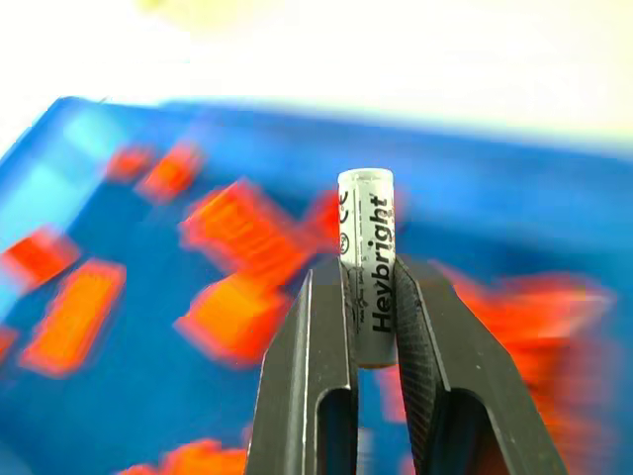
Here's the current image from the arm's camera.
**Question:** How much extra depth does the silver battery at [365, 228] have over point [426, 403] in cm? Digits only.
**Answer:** 3.0

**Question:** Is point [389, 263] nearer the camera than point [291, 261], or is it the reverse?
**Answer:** point [389, 263]

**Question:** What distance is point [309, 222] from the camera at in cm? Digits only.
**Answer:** 19.8

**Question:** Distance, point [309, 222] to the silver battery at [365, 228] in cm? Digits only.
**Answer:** 10.6

